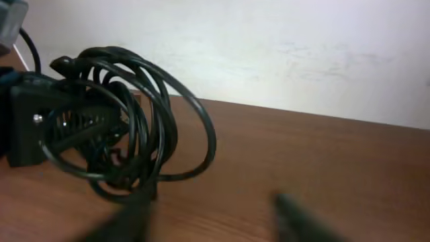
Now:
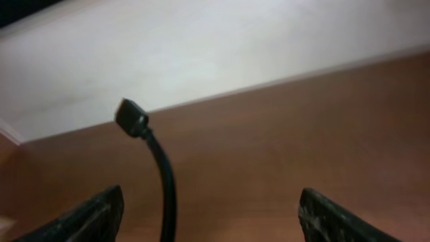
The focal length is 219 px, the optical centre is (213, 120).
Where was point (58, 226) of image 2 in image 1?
on the gripper
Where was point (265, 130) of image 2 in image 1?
[270, 151]
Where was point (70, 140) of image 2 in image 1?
hidden
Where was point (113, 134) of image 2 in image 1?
hidden
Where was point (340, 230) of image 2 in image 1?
on the gripper
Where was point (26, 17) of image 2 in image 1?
out of view
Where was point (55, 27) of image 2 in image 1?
out of view
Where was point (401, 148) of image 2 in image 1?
[396, 216]
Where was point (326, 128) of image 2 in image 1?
[329, 171]
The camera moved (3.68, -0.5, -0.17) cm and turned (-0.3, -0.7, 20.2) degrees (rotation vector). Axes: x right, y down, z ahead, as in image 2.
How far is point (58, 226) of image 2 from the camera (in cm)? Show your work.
Match in image 1: it moves with the camera, so can't triangulate
Estimated depth ≈ 6.0 cm
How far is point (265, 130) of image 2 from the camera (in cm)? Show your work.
Match in image 1: (270, 151)
Lens distortion: small
With the camera's turn undone = (270, 151) rotated by (0.3, 0.7, -20.2) degrees = (280, 128)
Shift in x = 280 − 265 = 15 px
Pixels from centre = 280 − 213 = 67 px
Depth = (focal length × move right − pixels from centre × move ahead) ÷ shift = (219 × 3.68 − 67 × (-0.17)) ÷ 15 = (805.92 − (-11.39)) ÷ 15 = 817.31 ÷ 15 = 54.5 cm
